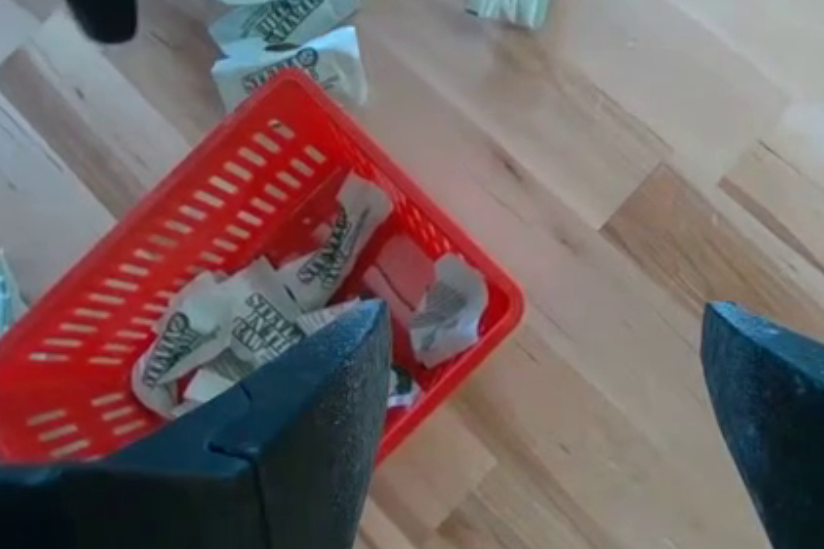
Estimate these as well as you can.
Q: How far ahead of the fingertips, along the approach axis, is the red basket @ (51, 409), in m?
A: roughly 0.083 metres
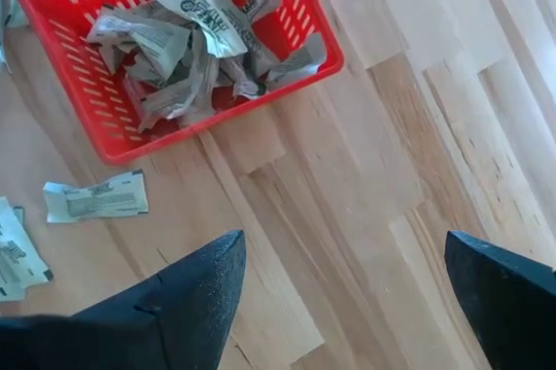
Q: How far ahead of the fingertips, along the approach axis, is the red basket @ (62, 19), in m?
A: roughly 0.122 metres
